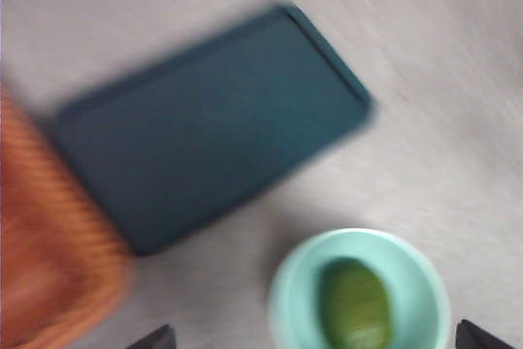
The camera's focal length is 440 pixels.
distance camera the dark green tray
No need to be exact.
0.39 m
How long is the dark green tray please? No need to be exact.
0.26 m
